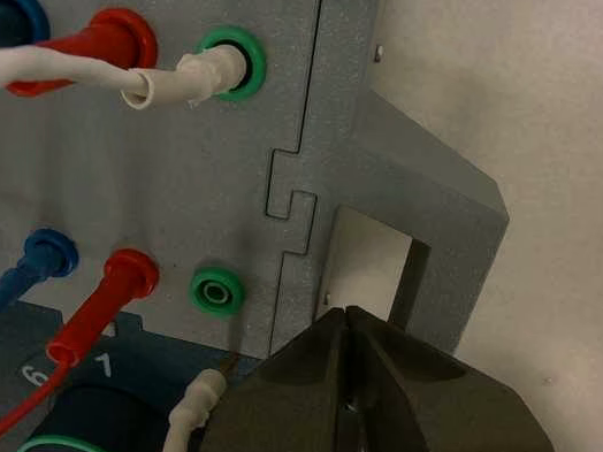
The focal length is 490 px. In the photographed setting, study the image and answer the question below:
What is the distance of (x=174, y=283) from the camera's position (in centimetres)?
13.1

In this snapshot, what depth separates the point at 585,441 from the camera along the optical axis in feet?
0.813

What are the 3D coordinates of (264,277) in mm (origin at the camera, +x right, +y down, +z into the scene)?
(-9, 13, 124)

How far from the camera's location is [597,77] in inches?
6.92

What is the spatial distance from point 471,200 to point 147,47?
0.075 meters

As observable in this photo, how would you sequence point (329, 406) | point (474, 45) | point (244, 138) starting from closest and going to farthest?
point (329, 406)
point (244, 138)
point (474, 45)

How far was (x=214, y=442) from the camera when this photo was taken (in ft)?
0.228

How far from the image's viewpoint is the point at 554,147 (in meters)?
0.190

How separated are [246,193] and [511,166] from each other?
0.129 m

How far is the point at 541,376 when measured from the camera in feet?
0.770

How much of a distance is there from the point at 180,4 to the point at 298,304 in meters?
0.074

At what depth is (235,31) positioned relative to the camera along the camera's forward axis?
3.75 inches

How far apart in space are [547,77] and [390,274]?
4.01 inches

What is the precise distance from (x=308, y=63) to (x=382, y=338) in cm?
6.1

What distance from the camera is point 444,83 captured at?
190mm

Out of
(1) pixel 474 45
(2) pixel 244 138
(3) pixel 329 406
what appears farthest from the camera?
(1) pixel 474 45

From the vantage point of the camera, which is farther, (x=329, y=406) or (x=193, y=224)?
(x=193, y=224)

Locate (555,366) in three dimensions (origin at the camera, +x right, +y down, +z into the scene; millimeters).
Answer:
(123, 68, 231)

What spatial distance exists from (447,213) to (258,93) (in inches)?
1.93

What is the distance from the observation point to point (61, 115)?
113mm

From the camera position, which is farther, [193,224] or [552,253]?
[552,253]

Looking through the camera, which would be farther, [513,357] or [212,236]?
[513,357]

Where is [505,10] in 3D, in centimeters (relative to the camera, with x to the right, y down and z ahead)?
(7.4, -7.8, 17.4)
